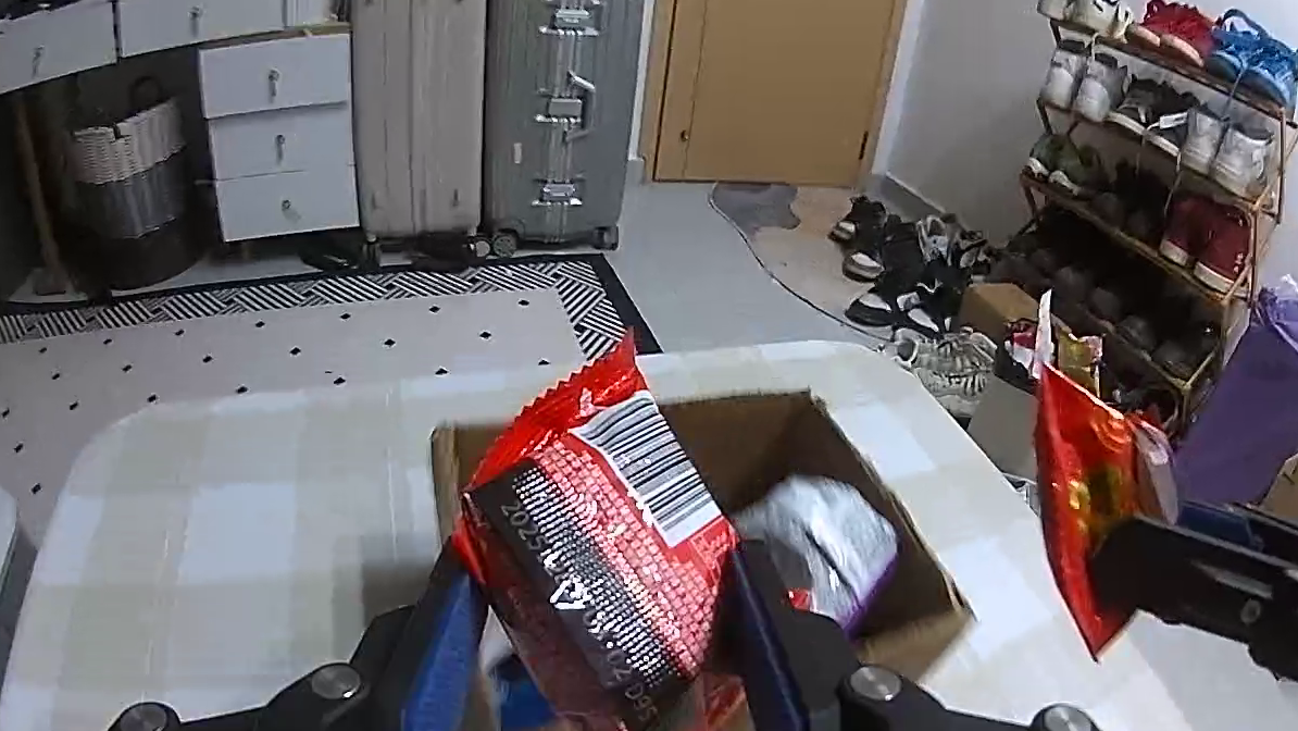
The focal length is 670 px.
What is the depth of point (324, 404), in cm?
45.5
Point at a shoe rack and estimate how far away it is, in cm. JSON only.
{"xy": [1116, 345], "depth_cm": 126.5}
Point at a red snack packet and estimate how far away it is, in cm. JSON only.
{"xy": [1087, 458], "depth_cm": 11.6}
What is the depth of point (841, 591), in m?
0.23
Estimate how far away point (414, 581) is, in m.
0.35
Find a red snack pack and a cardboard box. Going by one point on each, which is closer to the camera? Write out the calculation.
Red snack pack: at (598, 542), depth: about 10.8 cm
Cardboard box: at (743, 443), depth: about 34.9 cm
Compare the depths: 10.8 < 34.9
Answer: red snack pack
